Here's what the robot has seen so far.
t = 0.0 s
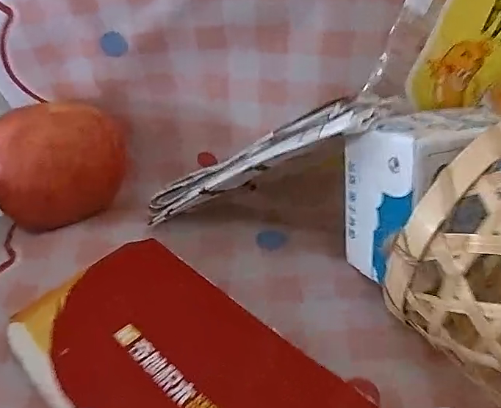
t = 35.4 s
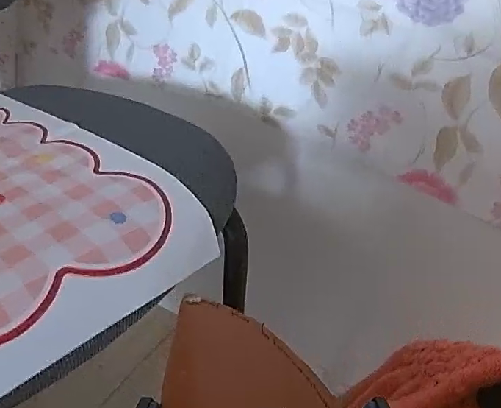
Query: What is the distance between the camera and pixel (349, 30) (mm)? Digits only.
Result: 512
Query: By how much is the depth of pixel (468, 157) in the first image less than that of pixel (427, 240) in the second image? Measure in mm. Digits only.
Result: 434
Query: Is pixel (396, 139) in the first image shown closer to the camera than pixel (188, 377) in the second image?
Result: No.
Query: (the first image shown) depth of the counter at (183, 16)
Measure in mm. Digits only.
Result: 208
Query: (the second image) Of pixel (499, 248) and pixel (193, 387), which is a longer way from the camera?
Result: pixel (499, 248)
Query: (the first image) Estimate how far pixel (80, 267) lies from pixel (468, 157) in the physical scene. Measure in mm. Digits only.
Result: 172
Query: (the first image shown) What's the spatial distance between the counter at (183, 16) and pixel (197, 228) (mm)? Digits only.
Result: 106
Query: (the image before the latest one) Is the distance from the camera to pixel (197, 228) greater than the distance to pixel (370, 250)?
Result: Yes.
